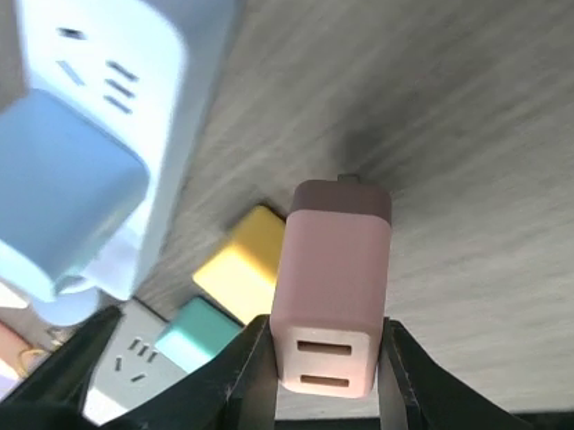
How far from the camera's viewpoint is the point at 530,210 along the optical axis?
14.1 cm

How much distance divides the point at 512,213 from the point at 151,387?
245 mm

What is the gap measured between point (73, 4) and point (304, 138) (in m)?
0.07

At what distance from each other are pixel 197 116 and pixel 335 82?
4.5 centimetres

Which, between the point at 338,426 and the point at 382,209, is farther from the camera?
the point at 338,426

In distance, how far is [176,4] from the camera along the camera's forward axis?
0.401 ft

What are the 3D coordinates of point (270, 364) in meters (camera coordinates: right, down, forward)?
(-0.003, 0.029, 0.103)

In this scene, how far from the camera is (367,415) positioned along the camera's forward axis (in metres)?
0.30

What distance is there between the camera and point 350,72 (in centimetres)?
13.9

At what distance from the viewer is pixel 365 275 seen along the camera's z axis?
12.3 centimetres

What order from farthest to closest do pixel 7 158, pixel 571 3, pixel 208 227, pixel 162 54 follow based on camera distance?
pixel 208 227 > pixel 7 158 > pixel 162 54 > pixel 571 3

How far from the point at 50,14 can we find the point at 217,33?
3.9 centimetres

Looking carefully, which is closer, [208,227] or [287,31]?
[287,31]

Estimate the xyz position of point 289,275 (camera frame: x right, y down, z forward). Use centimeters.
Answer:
(0.1, 1.4, 12.6)

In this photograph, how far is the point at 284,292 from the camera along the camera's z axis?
0.406 ft

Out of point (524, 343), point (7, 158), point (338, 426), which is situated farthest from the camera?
point (338, 426)

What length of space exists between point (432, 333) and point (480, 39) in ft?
0.42

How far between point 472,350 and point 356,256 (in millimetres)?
104

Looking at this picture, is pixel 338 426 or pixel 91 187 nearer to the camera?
pixel 91 187

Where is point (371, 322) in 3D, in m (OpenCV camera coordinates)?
(0.018, 0.024, 0.116)

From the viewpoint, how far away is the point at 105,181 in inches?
6.16

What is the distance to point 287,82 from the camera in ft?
0.50

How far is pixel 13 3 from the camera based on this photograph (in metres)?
0.18
